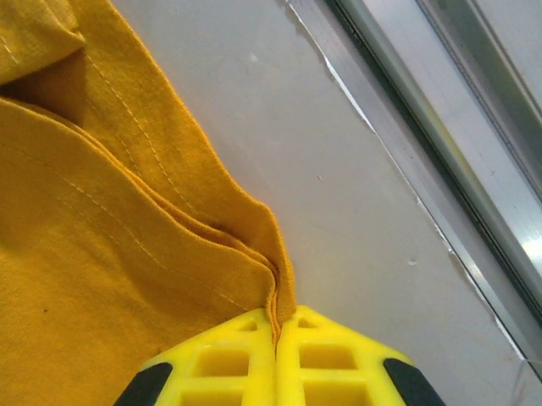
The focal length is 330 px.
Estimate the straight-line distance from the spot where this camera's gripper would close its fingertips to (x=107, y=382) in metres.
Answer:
0.054

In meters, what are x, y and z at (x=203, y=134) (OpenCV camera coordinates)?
(-0.016, -0.016, 0.079)

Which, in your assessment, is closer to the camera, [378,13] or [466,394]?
[378,13]

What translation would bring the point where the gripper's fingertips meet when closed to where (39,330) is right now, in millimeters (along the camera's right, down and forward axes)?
(-69, 2, 2)

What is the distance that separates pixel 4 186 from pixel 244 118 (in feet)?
0.221

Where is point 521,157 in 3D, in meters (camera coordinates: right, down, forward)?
(0.055, -0.010, 0.072)

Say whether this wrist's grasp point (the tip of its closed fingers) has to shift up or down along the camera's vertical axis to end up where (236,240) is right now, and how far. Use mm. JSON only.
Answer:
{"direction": "up", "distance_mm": 25}

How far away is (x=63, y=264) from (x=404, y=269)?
0.092 m

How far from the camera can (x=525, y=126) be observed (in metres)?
0.071

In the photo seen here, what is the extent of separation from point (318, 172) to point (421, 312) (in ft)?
0.147

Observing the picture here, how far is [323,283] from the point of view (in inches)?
3.36

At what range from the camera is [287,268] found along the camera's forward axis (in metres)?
0.082

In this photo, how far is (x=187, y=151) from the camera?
0.262 ft

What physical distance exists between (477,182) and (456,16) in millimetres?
35

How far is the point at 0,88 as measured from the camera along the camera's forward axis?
0.271 ft

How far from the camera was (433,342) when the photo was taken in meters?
0.086

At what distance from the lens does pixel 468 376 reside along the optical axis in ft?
0.287

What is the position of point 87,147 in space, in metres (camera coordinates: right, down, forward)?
(-0.046, -0.014, 0.082)

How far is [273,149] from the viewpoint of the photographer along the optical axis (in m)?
0.079

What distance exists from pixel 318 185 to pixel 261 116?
0.069 ft

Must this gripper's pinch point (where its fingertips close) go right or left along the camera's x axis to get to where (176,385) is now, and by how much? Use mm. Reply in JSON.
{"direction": "left", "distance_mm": 18}

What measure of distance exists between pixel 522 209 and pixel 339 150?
44 mm

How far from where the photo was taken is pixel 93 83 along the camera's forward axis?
0.262 ft
